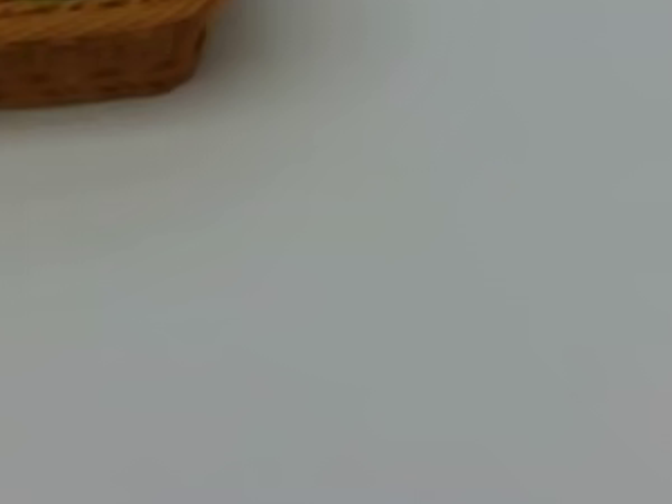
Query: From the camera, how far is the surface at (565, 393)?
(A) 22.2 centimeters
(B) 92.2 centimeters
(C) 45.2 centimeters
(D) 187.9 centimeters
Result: C
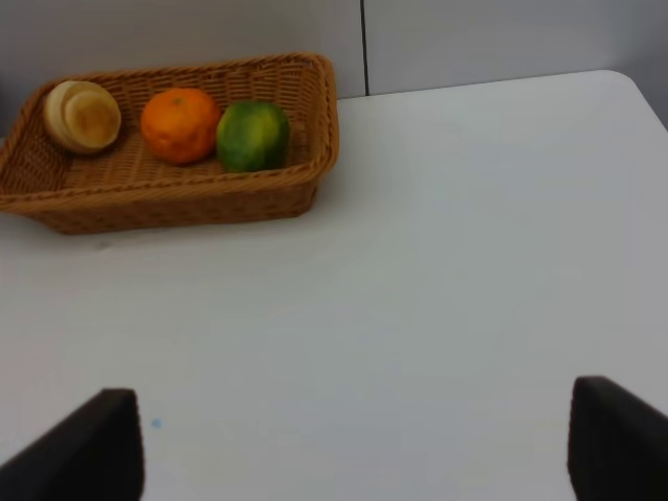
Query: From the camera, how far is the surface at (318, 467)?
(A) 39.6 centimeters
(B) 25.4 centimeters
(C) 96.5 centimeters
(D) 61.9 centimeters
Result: A
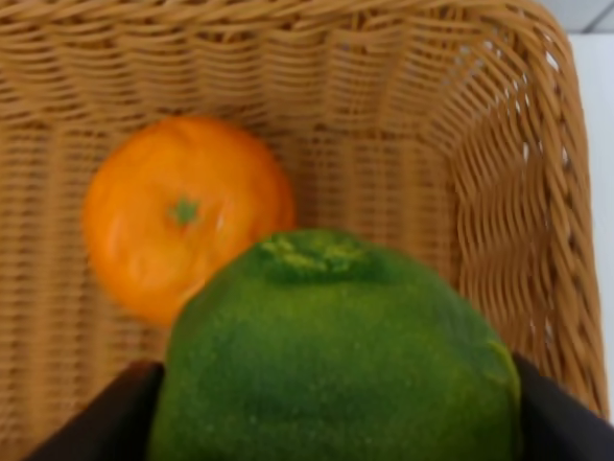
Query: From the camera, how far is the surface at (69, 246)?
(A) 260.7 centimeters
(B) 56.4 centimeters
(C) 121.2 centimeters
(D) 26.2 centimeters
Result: D
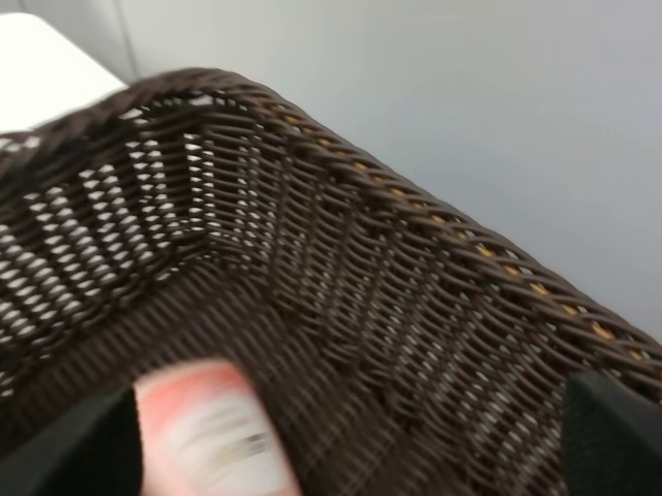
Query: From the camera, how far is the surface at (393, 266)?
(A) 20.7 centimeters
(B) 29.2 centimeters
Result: B
